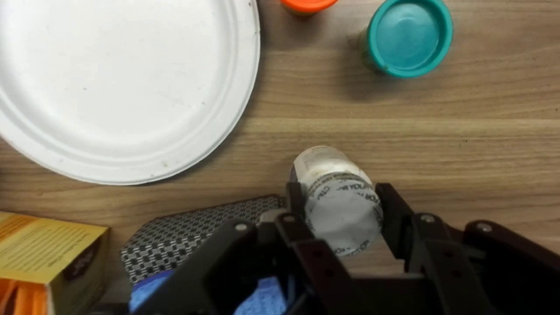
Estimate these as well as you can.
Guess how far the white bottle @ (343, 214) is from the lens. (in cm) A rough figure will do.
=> 15
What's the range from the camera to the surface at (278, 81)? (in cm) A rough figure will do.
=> 25
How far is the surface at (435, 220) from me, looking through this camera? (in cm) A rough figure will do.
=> 13
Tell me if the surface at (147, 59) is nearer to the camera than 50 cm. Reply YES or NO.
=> YES
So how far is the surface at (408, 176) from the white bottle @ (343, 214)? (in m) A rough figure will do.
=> 0.14
